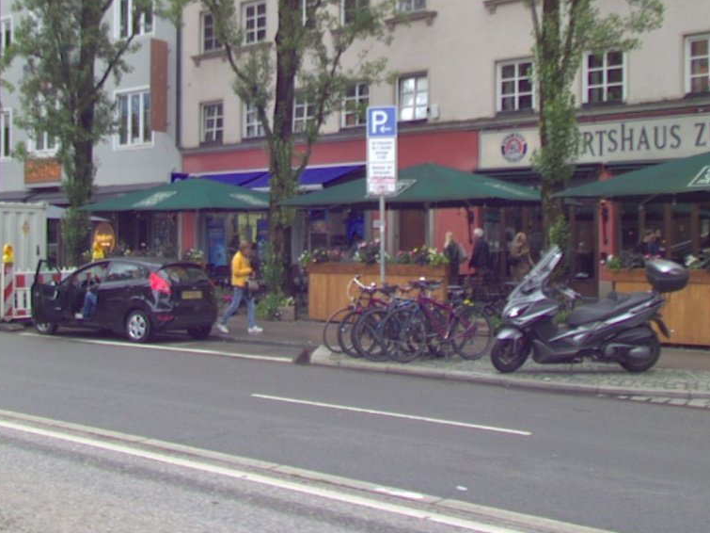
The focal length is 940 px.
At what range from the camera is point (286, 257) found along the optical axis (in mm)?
20577

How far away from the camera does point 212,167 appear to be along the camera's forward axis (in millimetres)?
30271

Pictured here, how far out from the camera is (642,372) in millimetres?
11822

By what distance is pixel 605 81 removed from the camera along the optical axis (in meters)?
22.7

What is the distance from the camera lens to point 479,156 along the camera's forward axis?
2456 centimetres

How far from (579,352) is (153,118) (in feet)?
89.9

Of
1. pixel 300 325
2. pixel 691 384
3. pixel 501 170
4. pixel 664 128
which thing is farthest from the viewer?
pixel 501 170

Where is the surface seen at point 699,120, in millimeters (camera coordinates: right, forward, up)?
(7538, 21448, 3173)

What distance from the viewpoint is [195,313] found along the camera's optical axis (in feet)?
52.3

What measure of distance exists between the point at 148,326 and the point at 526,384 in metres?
6.89

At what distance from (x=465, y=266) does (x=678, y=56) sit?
263 inches

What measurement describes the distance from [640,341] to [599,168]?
11.8 metres

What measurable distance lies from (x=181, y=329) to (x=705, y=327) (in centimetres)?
819

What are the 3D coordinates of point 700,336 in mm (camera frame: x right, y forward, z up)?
(5122, 14698, -1005)

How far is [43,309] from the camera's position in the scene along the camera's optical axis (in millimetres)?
15851

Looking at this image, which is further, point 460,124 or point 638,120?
point 460,124

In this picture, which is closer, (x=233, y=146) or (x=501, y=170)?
(x=501, y=170)

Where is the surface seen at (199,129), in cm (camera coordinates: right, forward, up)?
(-517, 3060, 441)

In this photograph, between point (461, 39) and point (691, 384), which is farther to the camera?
point (461, 39)

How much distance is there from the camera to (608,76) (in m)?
27.3

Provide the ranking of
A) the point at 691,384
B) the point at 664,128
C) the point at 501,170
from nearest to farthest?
the point at 691,384 → the point at 664,128 → the point at 501,170

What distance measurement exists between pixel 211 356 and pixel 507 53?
1303 centimetres

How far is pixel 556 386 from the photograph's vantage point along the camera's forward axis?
36.8ft
